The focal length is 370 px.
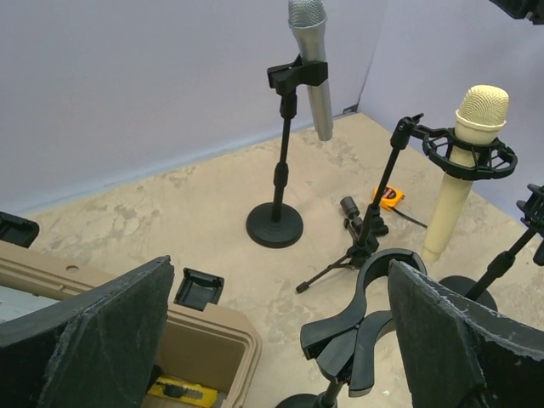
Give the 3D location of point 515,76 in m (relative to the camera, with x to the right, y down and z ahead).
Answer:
(0.494, -0.260, 0.699)

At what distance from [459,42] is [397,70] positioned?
0.185 meters

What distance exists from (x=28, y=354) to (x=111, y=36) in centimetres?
65.9

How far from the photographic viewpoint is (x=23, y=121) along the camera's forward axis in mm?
625

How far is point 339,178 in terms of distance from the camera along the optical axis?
2.750 feet

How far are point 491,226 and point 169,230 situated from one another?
2.201 ft

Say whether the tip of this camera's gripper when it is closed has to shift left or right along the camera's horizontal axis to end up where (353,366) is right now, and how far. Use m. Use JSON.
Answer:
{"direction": "right", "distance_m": 0.044}

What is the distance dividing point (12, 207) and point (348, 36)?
2.672 feet

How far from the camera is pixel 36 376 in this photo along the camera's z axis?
7.2 centimetres

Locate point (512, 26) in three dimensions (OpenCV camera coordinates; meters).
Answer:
(0.472, -0.349, 0.678)

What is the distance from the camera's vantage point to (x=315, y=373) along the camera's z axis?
1.687 ft

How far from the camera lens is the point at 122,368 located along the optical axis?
0.107m

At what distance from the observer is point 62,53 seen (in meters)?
0.594

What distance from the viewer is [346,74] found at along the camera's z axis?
983mm

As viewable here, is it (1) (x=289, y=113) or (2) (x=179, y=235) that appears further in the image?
(2) (x=179, y=235)

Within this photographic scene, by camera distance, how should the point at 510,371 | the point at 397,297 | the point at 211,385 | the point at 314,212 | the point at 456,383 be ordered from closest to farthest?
the point at 510,371 < the point at 456,383 < the point at 397,297 < the point at 211,385 < the point at 314,212

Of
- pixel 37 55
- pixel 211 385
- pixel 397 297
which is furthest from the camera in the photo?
pixel 37 55

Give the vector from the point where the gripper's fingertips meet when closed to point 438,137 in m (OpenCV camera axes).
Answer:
(0.187, -0.102, 0.256)

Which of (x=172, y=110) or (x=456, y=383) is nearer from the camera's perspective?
(x=456, y=383)

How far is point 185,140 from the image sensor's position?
2.710 ft

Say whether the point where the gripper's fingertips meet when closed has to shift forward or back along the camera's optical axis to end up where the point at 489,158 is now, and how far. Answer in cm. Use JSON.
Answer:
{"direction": "forward", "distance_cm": 22.5}

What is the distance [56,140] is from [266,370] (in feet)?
1.750

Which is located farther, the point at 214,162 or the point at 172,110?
the point at 214,162

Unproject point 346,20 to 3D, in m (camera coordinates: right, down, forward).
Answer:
(0.179, -0.439, 0.864)

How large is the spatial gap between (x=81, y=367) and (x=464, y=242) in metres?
0.771

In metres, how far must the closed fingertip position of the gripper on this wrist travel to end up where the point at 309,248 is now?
0.538

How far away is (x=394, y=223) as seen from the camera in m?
0.745
